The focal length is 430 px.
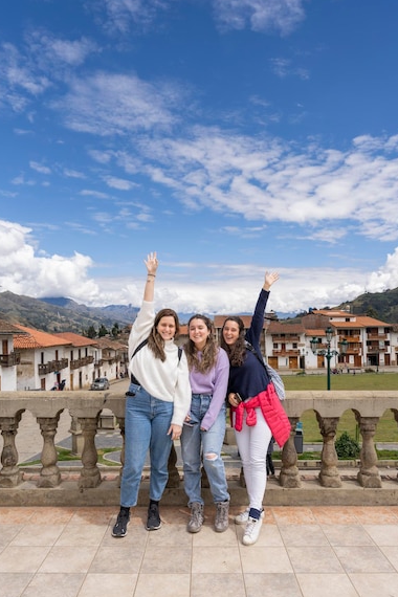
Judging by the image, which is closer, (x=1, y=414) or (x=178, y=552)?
(x=178, y=552)

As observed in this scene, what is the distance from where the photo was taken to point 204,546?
12.4ft

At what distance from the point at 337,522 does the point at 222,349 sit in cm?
210

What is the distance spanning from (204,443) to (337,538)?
1.50m

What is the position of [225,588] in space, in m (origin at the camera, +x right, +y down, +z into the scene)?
(0.20, 2.20, 3.17)

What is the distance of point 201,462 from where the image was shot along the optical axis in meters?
4.63

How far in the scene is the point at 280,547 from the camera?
3.75 metres

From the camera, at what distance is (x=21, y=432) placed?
2513cm

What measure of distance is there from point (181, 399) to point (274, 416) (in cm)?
93

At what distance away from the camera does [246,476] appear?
4.13 meters

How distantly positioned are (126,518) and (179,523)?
556 mm

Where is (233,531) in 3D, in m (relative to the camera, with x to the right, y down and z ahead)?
(0.33, 2.24, 4.03)

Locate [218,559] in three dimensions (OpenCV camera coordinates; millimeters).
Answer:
(164, 2212, 3543)

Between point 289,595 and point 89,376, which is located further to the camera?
point 89,376

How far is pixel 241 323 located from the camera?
4.42 meters

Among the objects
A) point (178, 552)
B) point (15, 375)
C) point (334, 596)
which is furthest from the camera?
point (15, 375)

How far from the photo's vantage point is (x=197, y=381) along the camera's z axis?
164 inches

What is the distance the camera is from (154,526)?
4.06 metres

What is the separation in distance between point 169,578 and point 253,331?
2256mm

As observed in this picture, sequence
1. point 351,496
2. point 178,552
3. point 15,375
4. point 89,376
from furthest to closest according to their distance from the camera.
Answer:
1. point 89,376
2. point 15,375
3. point 351,496
4. point 178,552

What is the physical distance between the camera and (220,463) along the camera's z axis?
4097mm

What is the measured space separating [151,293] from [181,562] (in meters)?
2.39

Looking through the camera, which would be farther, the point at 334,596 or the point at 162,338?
the point at 162,338
